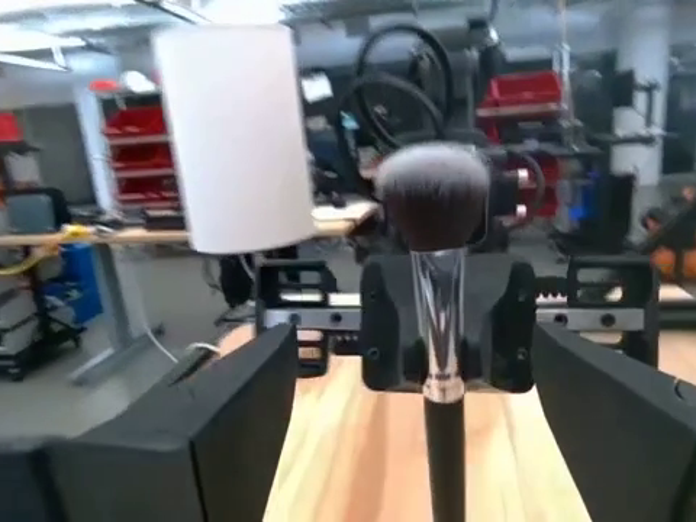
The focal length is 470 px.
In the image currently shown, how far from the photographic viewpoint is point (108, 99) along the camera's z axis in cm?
398.5

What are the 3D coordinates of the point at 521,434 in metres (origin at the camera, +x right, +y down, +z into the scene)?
(0.165, 0.165, 0.435)

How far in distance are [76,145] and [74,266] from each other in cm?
173.5

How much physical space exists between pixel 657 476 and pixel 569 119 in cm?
389.1

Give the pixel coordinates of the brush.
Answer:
[437,292]

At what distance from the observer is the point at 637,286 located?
0.194 meters

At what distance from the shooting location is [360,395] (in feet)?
1.750

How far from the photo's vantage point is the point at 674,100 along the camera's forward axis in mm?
3389

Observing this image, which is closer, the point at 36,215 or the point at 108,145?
the point at 36,215

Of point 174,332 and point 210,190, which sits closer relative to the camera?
point 210,190

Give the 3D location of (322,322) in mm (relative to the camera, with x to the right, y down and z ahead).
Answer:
(-11, 28, 218)

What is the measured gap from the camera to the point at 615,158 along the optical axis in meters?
3.392

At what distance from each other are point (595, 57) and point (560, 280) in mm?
4026

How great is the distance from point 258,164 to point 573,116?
354.9 cm

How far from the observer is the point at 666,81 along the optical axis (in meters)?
3.390

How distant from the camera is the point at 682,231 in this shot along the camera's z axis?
57.3cm

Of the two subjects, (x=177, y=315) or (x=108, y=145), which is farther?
(x=108, y=145)

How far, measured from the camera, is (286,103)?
1.794ft
